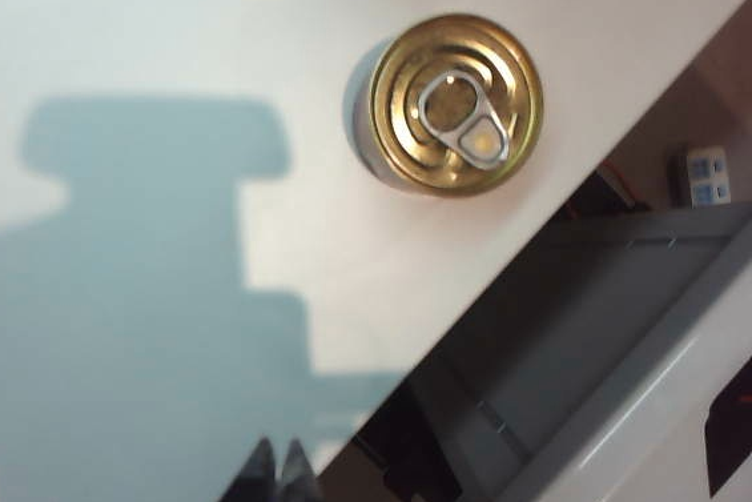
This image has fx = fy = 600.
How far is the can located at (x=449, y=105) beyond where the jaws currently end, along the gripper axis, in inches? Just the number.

4.5

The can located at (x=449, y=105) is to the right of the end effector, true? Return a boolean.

true

